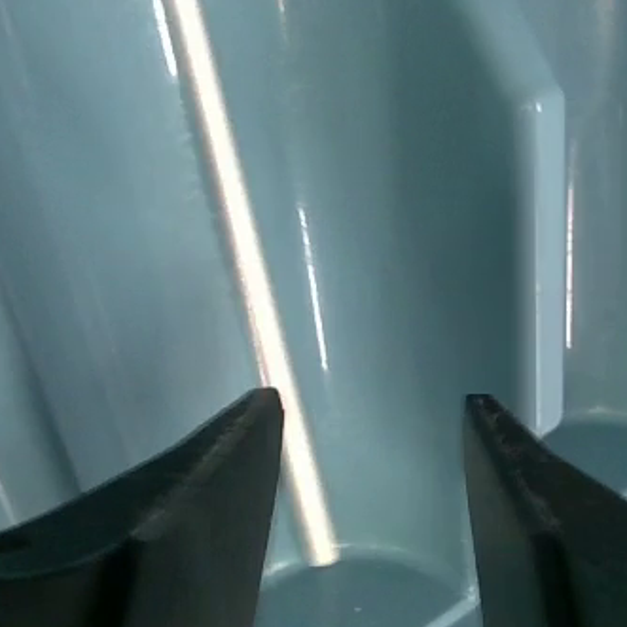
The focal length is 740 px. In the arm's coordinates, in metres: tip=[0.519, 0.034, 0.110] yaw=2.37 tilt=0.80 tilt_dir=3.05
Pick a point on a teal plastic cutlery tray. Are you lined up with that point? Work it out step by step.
Teal plastic cutlery tray: pixel (523, 160)
Where the gripper would land, going straight down: (210, 296)
Offset right in the picture ≈ 0.049 m
Offset up in the picture ≈ 0.042 m
Picture right, in the arm's axes = (cos(yaw), sin(yaw)) = (cos(2.37), sin(2.37)) = (-0.717, 0.697)
Picture up, in the arm's axes = (-sin(yaw), cos(yaw)) = (-0.697, -0.717)
Move = offset right · picture right + offset up · picture up = 0.049 · (-0.717, 0.697) + 0.042 · (-0.697, -0.717) = (-0.064, 0.004) m
New position = tip + move = (0.519, 0.034) + (-0.064, 0.004) = (0.455, 0.038) m
Length of the move = √((-0.064)² + 0.004²) = 0.064 m
Lined up (within 0.02 m)? 0.064 ≥ 0.02, so no
